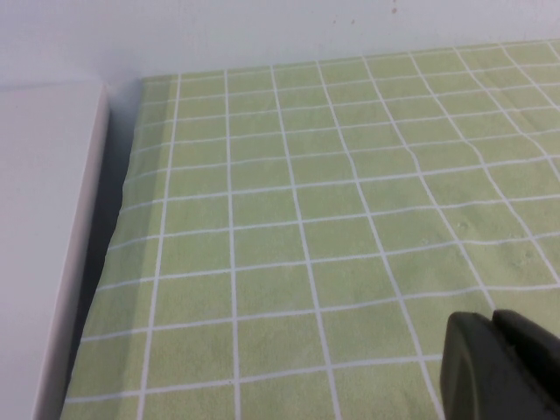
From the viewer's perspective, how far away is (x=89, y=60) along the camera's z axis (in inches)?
22.66

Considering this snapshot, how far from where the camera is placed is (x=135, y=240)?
0.379 metres

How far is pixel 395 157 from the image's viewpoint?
1.445 ft

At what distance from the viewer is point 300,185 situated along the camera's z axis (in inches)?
16.48

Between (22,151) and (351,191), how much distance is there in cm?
30.0

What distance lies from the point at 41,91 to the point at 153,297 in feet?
1.154

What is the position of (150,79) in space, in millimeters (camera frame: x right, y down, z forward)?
(-140, -153, 588)

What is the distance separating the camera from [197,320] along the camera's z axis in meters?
0.320

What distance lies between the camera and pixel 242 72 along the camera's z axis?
23.10 inches

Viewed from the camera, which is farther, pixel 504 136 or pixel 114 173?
pixel 114 173

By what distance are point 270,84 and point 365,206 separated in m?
0.226

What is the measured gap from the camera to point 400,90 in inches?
20.87

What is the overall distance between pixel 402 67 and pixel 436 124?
122 millimetres

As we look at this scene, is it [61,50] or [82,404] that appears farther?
[61,50]

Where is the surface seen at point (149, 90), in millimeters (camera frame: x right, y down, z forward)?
(-136, -135, 565)

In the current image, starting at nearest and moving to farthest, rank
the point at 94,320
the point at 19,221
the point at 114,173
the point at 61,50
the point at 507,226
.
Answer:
the point at 94,320 < the point at 507,226 < the point at 19,221 < the point at 61,50 < the point at 114,173

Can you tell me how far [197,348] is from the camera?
0.304 meters
